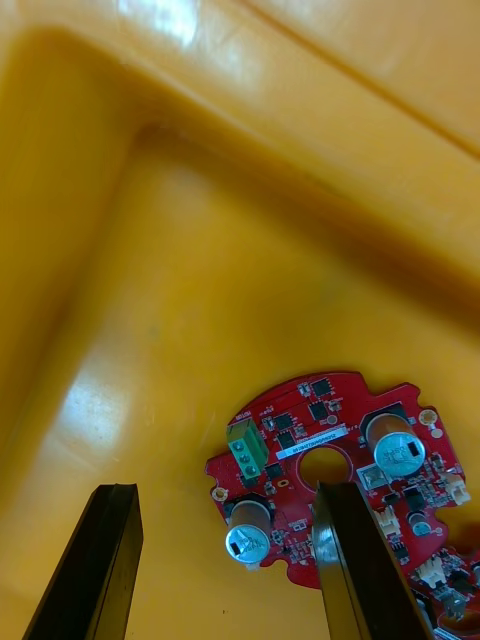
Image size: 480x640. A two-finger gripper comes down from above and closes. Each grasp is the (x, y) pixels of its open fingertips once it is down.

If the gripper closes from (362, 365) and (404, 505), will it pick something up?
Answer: Yes

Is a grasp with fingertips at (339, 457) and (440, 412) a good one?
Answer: Yes

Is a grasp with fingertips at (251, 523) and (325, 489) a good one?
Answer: No

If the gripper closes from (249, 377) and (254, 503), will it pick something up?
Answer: No

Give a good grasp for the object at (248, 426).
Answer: [[212, 460], [285, 423]]

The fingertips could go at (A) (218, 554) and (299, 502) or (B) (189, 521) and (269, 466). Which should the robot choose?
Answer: A

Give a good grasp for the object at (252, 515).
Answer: [[201, 512], [297, 530]]

